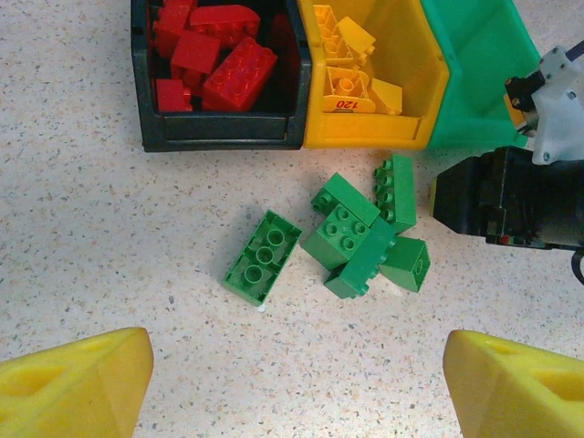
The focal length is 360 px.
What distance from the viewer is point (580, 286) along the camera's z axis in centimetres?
35.6

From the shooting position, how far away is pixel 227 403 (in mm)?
234

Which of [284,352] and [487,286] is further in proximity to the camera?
[487,286]

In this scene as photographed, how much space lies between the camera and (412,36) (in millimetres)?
318

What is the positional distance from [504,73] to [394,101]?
141mm

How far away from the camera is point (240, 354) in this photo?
247 mm

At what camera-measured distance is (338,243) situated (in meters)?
0.256

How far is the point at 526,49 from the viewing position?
34.3 centimetres

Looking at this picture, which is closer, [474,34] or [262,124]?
[262,124]

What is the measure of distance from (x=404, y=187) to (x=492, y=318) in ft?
0.471

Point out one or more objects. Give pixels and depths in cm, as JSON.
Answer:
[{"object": "table", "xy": [91, 228], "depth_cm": 25.0}, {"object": "loose green bricks", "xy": [360, 237], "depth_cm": 26.2}, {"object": "yellow bin", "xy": [365, 128], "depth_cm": 29.7}, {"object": "black bin", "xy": [219, 128], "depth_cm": 26.1}, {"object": "green bin", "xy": [474, 55], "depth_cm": 39.9}]

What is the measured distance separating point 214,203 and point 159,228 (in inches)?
1.82

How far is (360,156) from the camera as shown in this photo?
0.337 meters

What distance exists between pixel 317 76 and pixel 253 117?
0.056 metres

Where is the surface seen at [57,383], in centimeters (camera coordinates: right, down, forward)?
(-4.3, 3.0, 6.4)

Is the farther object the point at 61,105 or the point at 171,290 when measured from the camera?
the point at 61,105

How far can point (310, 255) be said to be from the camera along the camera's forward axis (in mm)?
288

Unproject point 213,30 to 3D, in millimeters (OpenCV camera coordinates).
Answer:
(-68, -163, 305)
